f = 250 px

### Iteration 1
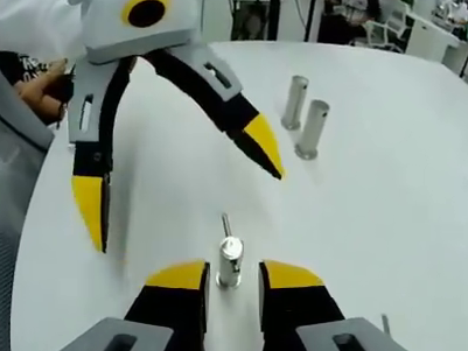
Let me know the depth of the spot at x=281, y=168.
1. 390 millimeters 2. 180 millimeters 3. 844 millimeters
2. 180 millimeters
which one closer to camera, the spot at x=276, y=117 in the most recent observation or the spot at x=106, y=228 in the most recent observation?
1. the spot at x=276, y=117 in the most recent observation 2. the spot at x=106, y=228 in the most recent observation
2. the spot at x=106, y=228 in the most recent observation
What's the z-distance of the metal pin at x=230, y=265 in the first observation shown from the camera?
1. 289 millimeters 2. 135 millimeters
2. 135 millimeters

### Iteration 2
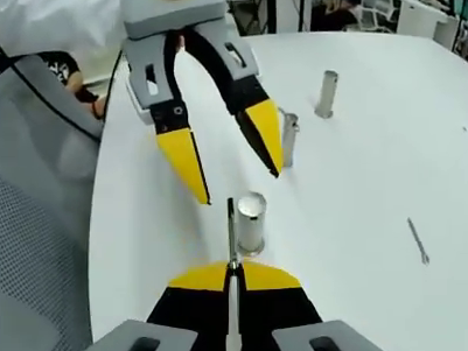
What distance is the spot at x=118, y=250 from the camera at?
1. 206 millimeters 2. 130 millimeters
1. 206 millimeters
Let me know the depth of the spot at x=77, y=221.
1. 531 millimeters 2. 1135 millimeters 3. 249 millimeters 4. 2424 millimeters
3. 249 millimeters
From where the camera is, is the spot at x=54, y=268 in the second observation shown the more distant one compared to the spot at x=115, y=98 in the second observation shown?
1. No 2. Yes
1. No
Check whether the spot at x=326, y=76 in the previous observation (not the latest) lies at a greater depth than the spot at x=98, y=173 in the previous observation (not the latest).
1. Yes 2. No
1. Yes
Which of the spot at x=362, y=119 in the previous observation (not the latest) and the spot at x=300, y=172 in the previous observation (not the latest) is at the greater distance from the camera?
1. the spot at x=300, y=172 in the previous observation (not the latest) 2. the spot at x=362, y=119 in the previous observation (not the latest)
2. the spot at x=362, y=119 in the previous observation (not the latest)
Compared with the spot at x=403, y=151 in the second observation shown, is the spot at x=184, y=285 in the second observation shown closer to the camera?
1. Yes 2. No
1. Yes
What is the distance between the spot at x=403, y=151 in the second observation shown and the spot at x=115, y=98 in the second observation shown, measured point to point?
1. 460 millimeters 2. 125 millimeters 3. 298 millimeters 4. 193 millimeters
1. 460 millimeters
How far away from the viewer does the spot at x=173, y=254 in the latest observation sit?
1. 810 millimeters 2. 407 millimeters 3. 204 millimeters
3. 204 millimeters
